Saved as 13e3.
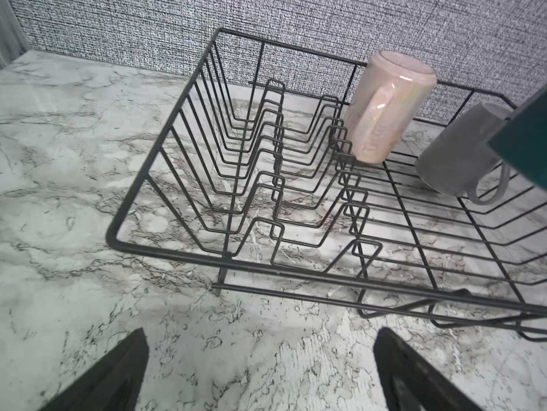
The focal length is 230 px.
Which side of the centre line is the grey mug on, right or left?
right

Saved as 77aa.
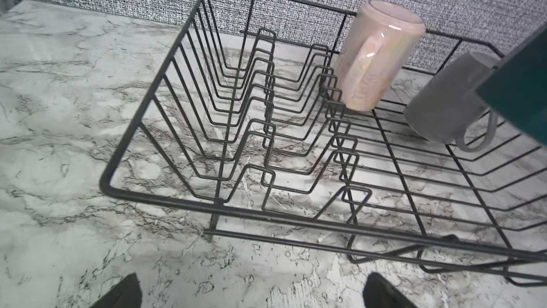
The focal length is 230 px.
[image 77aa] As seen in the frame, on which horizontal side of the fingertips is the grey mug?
right

